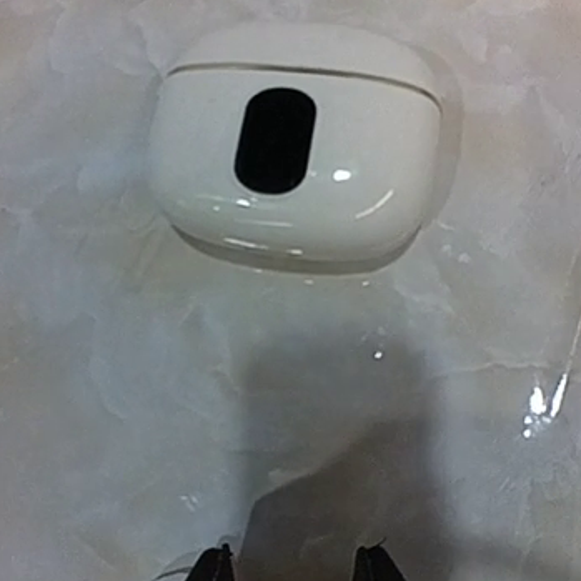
Q: At a 2 centimeters opening, is the small white case at pixel [295, 132] too wide for the gripper fingers? (Y/N)
A: Y.
Q: So if the small white case at pixel [295, 132] were to go to where the lid at pixel [313, 49] is, what's that move in the camera's left/right, up/down and forward/back?
A: Right: 0.3 centimeters / up: 1.6 centimeters / forward: 0.3 centimeters.
